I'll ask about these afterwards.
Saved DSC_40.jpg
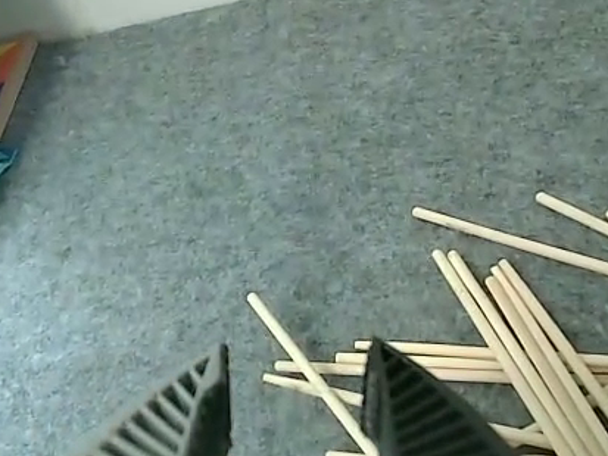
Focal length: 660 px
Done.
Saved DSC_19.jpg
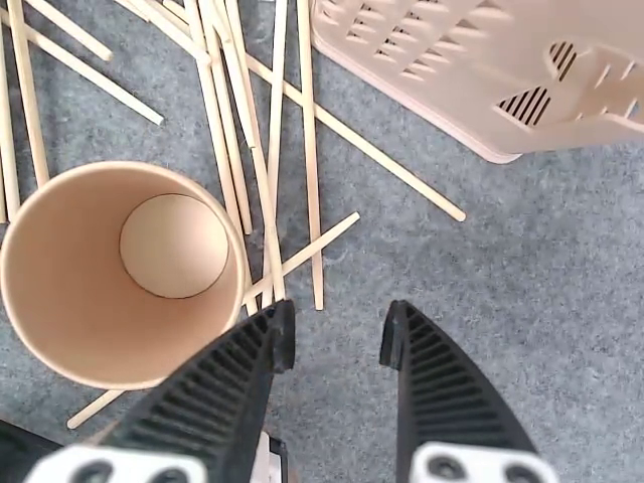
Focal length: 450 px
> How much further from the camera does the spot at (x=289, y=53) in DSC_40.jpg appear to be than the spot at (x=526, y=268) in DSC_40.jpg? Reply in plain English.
Just about 14.2 cm.
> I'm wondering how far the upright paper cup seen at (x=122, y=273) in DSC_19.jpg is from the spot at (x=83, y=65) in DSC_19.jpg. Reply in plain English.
The distance is about 10.3 cm.
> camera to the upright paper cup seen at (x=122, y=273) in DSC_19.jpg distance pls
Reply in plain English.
Approximately 22.1 cm.
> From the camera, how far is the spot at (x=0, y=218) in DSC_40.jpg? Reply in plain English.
45.8 cm, roughly.
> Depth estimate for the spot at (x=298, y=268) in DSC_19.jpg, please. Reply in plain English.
Its depth is about 24.9 cm.
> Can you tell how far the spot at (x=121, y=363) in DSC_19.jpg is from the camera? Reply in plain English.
The camera is 15.9 cm from the spot at (x=121, y=363) in DSC_19.jpg.
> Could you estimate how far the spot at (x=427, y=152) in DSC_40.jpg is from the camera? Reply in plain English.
It's 39.3 cm away.
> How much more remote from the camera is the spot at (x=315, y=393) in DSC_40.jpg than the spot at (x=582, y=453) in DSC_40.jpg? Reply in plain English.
The spot at (x=315, y=393) in DSC_40.jpg sits 5.7 cm further back.
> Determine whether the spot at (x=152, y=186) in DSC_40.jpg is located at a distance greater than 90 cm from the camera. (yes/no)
no
